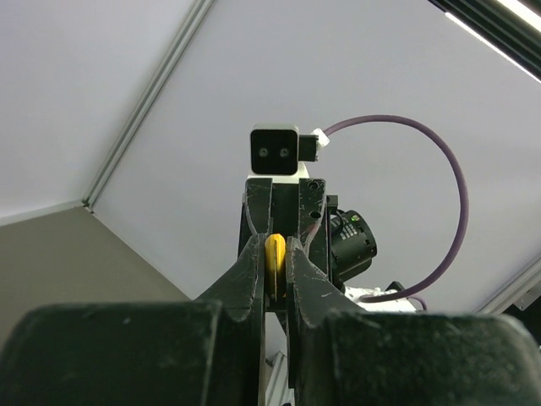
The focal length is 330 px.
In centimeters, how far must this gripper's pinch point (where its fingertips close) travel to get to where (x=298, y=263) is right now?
4.1

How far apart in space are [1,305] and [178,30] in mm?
723

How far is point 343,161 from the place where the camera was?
82.8 cm

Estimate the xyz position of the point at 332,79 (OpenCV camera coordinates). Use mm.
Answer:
(140, -302, 798)

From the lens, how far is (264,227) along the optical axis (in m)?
0.23

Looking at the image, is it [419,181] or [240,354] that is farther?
[419,181]

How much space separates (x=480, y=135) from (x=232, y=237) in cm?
66.6

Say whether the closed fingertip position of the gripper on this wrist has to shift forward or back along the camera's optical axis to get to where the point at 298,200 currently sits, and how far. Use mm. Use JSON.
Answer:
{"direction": "forward", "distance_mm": 102}

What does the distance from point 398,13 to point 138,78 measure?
64.9cm

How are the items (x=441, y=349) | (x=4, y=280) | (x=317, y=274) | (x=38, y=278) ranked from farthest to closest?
1. (x=38, y=278)
2. (x=4, y=280)
3. (x=317, y=274)
4. (x=441, y=349)

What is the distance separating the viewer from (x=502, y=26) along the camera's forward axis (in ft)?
8.33

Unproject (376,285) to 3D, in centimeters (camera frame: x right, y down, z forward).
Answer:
(26.9, 21.6, 87.0)

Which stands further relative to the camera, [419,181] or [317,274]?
[419,181]

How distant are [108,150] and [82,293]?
1.370 ft

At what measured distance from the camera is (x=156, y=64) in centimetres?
86.7

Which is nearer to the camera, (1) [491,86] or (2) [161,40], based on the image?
(1) [491,86]

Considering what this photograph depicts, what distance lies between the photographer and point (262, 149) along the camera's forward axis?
286mm

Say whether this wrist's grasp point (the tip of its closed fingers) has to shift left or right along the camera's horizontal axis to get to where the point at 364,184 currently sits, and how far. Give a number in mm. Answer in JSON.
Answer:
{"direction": "right", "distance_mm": 225}

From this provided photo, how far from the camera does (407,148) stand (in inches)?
31.21

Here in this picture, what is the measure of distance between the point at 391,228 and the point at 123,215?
30.19 inches

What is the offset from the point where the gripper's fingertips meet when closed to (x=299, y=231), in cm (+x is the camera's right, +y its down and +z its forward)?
(1.5, -0.1, 6.9)

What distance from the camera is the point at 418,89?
763mm

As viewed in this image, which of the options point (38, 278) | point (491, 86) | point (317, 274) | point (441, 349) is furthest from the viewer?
point (491, 86)

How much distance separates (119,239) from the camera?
930 mm

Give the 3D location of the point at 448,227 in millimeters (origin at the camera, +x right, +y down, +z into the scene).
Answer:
(426, 58, 806)

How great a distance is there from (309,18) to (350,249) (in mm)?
668

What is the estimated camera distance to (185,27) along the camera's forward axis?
845 mm
